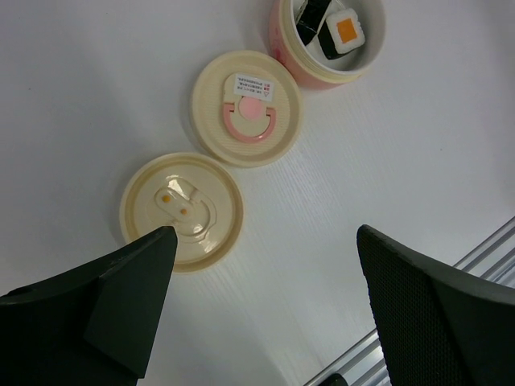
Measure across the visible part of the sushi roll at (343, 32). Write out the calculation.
Physical span ≈ 4.5 cm
Edge pixels: (320, 41), (360, 26)
Span in the image = √((360 - 320)² + (41 - 26)²) = 43 px
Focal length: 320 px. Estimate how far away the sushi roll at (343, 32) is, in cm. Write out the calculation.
Depth = focal length × physical span / span in the image = 320 × 4.5 / 43 = 33.5 cm
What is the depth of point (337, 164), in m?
0.366
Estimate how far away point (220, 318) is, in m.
0.330
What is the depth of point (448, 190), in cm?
42.5
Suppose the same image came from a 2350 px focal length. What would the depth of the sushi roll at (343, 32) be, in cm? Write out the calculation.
Depth = focal length × physical span / span in the image = 2350 × 4.5 / 43 = 245.9 cm
